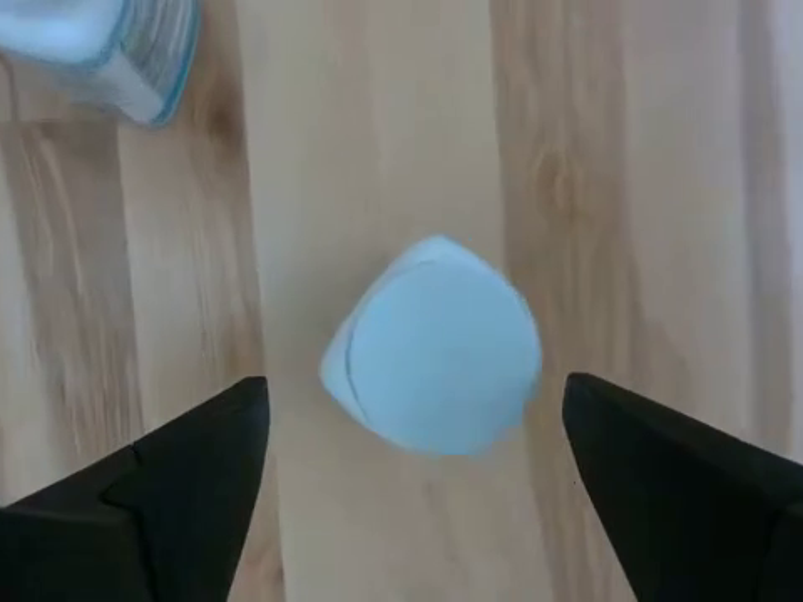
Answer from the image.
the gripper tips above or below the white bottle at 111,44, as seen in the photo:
below
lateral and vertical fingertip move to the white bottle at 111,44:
71 millimeters to the left; 70 millimeters up
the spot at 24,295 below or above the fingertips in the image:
above
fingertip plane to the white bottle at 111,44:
45 millimeters
